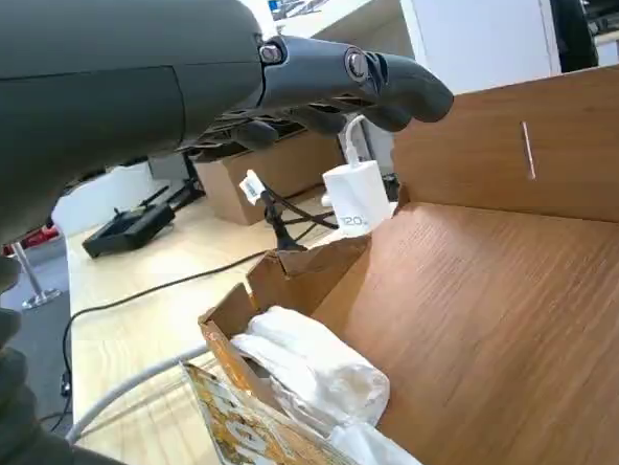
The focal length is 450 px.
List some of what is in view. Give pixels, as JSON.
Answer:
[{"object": "card", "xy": [262, 440]}]

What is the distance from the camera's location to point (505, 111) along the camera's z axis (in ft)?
0.566

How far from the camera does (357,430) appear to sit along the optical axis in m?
0.150

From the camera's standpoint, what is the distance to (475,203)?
211 mm

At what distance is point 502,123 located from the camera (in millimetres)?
176

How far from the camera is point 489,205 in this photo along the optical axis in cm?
20.3

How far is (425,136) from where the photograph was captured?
0.723ft

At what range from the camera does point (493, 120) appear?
179mm

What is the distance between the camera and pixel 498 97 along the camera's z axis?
17.2cm
